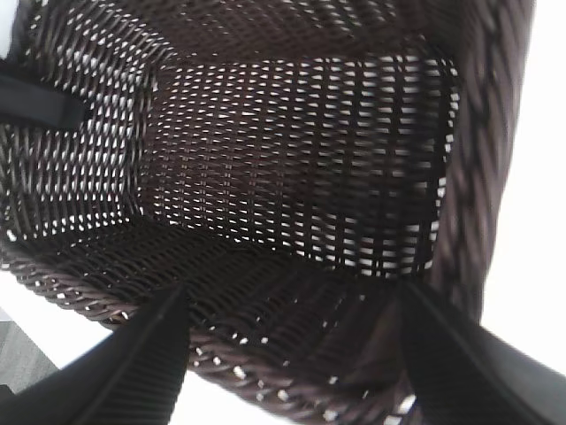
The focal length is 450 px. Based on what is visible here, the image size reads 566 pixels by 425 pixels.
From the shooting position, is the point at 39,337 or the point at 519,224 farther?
the point at 39,337

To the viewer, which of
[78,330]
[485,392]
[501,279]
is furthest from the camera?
[78,330]

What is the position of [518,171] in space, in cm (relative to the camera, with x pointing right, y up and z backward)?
(15.0, 2.0, -29.5)

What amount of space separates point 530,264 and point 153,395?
0.843 feet

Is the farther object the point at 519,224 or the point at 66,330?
the point at 66,330

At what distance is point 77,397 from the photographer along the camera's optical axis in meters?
0.070

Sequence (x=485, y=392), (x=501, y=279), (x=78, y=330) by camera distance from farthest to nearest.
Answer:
(x=78, y=330) > (x=501, y=279) > (x=485, y=392)

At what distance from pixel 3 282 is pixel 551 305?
53.8cm

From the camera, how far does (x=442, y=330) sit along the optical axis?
0.312ft

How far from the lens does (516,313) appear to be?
10.94 inches

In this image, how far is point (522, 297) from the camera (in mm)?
279

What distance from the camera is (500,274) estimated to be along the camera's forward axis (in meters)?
0.287

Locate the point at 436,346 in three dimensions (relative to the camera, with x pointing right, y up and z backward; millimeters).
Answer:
(33, -31, -99)

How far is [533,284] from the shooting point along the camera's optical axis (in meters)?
0.277

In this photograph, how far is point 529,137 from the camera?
0.297 metres

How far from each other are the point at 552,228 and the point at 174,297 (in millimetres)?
255

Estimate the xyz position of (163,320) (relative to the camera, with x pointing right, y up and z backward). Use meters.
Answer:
(-0.027, -0.026, -0.099)

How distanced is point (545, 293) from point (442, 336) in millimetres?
218

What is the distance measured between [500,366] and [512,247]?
0.764ft

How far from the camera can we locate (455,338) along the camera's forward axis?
0.091 meters

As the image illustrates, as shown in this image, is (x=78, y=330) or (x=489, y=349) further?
(x=78, y=330)

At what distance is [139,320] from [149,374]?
0.012m

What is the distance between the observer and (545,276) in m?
0.276
